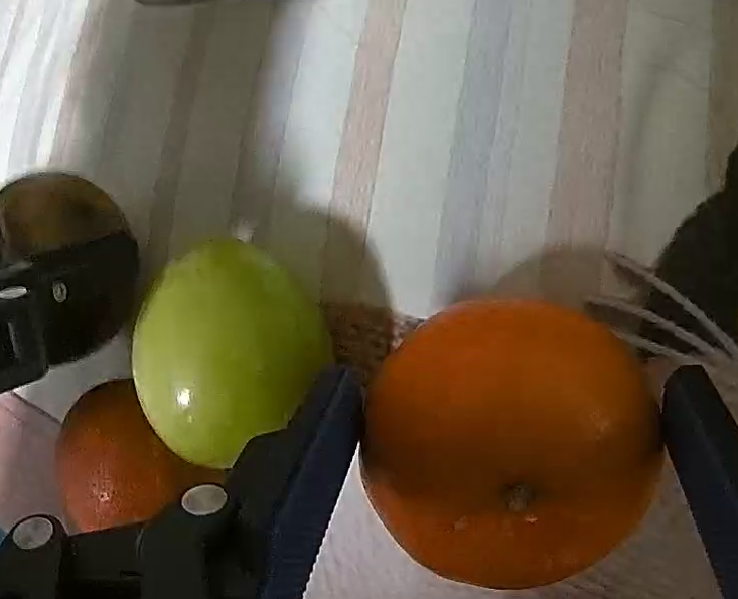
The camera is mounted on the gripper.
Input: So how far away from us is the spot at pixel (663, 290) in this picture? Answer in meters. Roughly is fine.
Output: 0.14
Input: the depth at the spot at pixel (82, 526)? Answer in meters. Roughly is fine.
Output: 0.16
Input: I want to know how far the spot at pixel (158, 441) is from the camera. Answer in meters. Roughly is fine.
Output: 0.16
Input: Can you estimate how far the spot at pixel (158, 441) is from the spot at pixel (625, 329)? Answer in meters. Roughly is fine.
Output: 0.13
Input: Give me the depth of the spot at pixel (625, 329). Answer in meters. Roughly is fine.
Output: 0.14
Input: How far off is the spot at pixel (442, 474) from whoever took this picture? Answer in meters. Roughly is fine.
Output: 0.10
